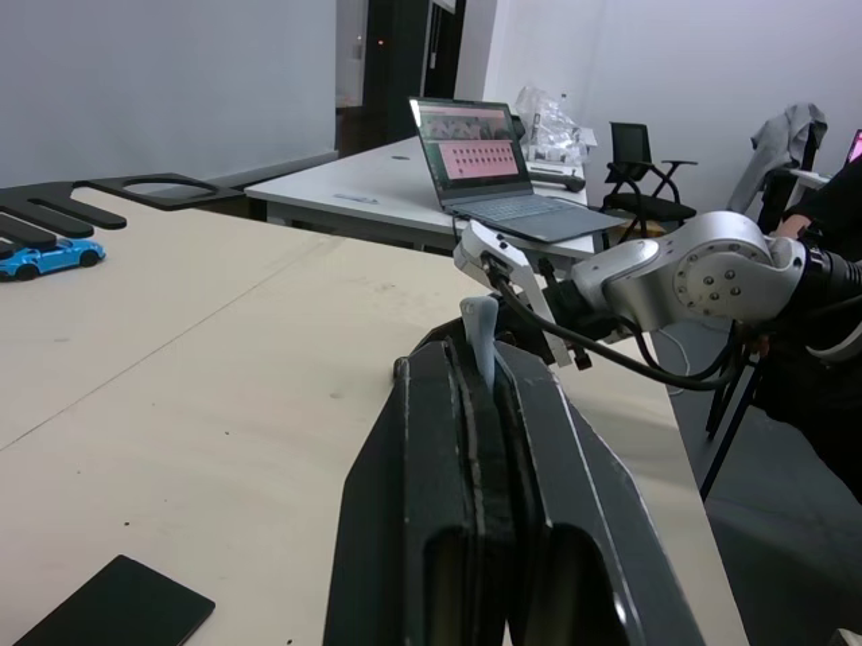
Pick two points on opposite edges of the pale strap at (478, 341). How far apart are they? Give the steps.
Actual size ≈ 1.1 cm
Edge pixels: (478, 296), (478, 372)
Size in pixels = 372 - 296 = 76 px
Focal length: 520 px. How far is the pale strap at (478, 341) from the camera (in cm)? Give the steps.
Depth = focal length · actual size / size in pixels = 520 · 1.1 / 76 = 7.5 cm
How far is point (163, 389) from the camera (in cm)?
36.8
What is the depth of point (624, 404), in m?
0.41
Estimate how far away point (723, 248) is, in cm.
31.0
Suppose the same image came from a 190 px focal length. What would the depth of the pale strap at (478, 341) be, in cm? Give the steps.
Depth = focal length · actual size / size in pixels = 190 · 1.1 / 76 = 2.8 cm
